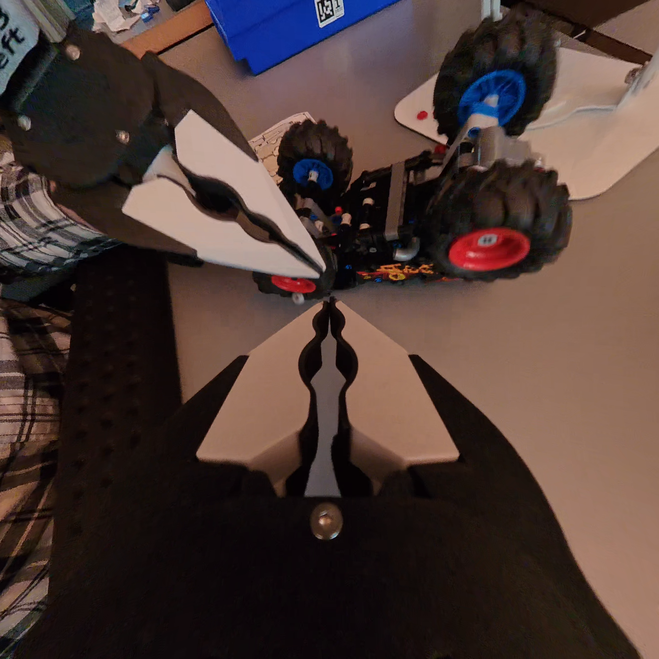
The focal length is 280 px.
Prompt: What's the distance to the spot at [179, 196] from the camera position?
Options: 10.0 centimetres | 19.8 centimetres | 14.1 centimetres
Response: 14.1 centimetres

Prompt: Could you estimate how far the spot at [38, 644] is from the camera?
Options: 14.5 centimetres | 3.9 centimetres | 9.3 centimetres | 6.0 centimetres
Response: 3.9 centimetres

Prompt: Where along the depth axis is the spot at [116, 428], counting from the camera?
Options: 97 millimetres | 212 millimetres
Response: 212 millimetres

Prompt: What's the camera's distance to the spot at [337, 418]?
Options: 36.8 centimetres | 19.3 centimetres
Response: 19.3 centimetres

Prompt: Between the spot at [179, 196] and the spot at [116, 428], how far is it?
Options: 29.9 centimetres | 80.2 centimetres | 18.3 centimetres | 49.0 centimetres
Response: 18.3 centimetres

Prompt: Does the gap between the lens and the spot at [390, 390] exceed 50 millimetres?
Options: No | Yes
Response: Yes

